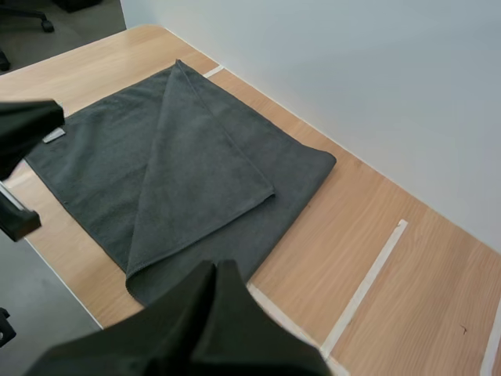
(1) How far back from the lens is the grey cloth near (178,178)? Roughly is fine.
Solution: Around 18 inches.
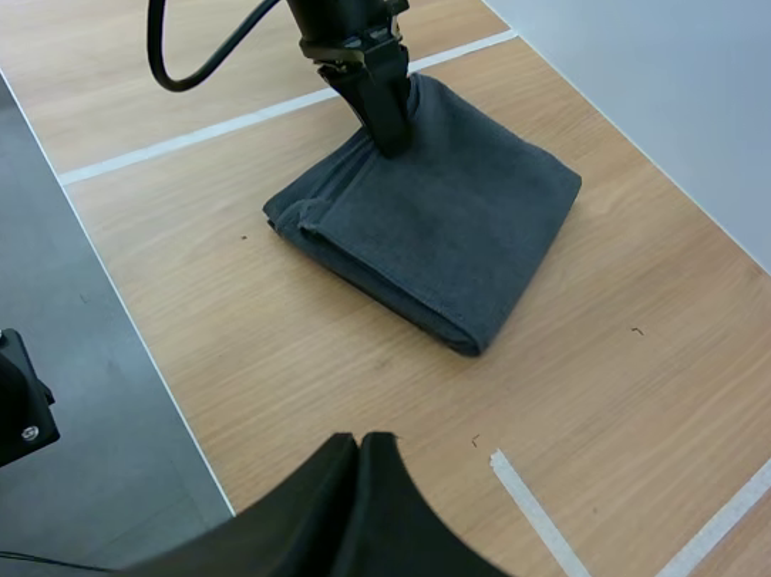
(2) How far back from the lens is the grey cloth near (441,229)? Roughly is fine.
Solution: Around 16 inches.
